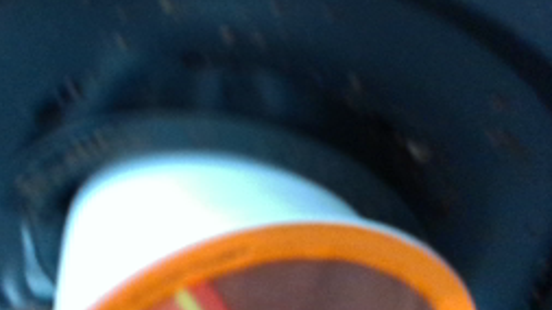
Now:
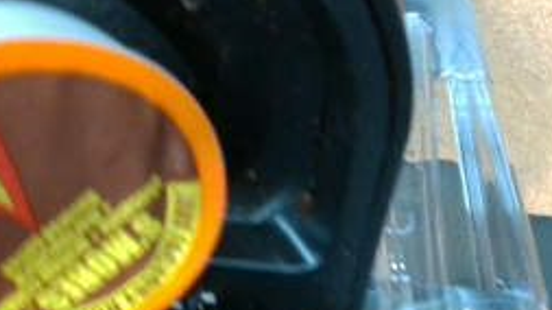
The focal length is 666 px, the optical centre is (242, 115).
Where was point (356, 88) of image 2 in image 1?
out of view
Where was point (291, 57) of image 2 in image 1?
[531, 203]
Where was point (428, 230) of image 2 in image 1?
hidden
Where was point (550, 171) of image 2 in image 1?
out of view
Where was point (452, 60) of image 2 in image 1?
hidden
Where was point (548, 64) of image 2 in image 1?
out of view
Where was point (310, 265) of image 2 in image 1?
out of view
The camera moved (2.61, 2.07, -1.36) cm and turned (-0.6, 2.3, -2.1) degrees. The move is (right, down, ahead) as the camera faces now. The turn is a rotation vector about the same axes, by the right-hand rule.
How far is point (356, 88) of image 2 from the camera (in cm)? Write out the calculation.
Same point in image 1: out of view, so can't triangulate
Estimated depth ~ 9.5 cm
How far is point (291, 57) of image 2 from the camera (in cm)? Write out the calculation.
Same point in image 1: (531, 203)
Lens distortion: small
Without the rotation = (531, 203) rotated by (0.6, -2.3, 2.1) degrees = (496, 204)
Shift in x = 496 - 291 = 205 px
Pixels from centre = 496 - 242 = 254 px
Depth = (focal length * move right - pixels from centre * move ahead) / shift = (666 * 2.61 - 254 * (-1.36)) / 205 = (1738.26 - (-345.44)) / 205 = 2083.7 / 205 = 10.2 cm
